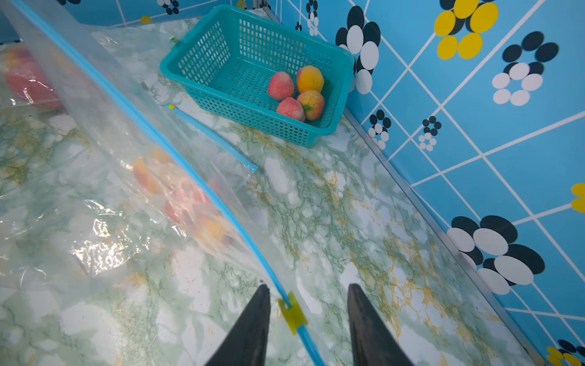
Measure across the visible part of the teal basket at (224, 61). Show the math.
Real size ≈ 36.2 cm
Edges: (178, 41), (344, 105)
Size in the image = sqrt((344 - 178)^2 + (105 - 41)^2) = 178 px
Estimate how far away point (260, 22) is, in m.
0.503
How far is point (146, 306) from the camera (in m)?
0.308
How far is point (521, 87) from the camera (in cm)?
28.4
